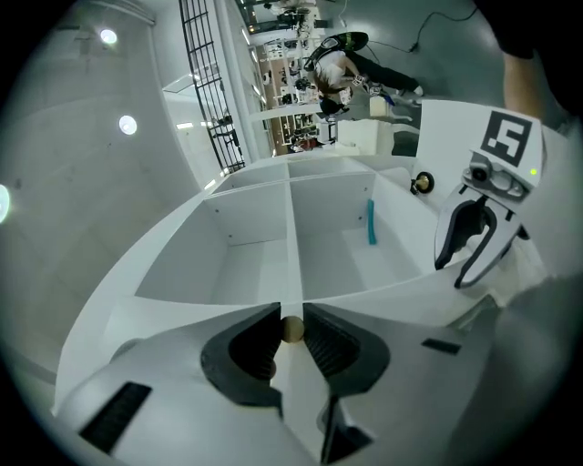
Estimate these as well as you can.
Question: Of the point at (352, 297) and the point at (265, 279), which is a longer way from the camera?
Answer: the point at (265, 279)

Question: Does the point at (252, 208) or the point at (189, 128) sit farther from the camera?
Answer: the point at (189, 128)

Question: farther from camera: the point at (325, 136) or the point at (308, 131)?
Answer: the point at (308, 131)

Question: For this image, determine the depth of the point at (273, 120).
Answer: 16.6 feet

